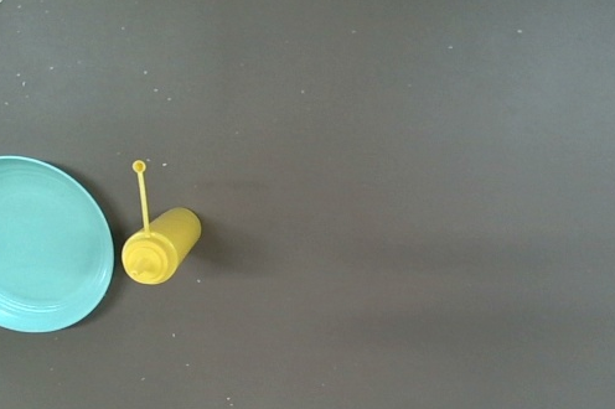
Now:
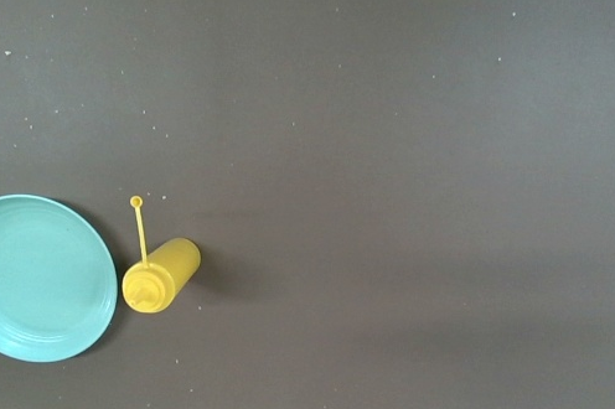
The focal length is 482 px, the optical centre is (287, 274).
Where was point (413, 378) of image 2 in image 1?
[413, 358]
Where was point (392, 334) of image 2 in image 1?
[394, 313]
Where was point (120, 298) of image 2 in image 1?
[118, 267]
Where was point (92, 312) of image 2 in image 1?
[87, 282]
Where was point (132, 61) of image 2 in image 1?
[133, 16]
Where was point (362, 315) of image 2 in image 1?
[365, 293]
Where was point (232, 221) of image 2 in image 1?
[235, 191]
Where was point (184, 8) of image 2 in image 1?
out of view
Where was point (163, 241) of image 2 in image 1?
[163, 210]
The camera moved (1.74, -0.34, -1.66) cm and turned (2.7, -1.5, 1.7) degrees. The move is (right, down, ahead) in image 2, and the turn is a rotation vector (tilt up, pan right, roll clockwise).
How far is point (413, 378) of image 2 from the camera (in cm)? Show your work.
Match in image 1: (413, 358)
Lens distortion: small
Without the rotation = (413, 358) rotated by (-2.7, 1.5, -1.7) degrees = (431, 378)
Shift in x = 431 - 413 = 18 px
Pixels from centre = 431 - 287 = 144 px
Depth = (focal length * move right - pixels from centre * move ahead) / shift = (482 * 1.74 - 144 * (-1.66)) / 18 = (838.68 - (-239.04)) / 18 = 1077.72 / 18 = 59.9 cm
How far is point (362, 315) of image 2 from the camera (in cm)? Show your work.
Match in image 1: (365, 293)
Lens distortion: small
Without the rotation = (365, 293) rotated by (-2.7, 1.5, -1.7) degrees = (379, 313)
Shift in x = 379 - 362 = 17 px
Pixels from centre = 379 - 287 = 92 px
Depth = (focal length * move right - pixels from centre * move ahead) / shift = (482 * 1.74 - 92 * (-1.66)) / 17 = (838.68 - (-152.72)) / 17 = 991.4 / 17 = 58.3 cm
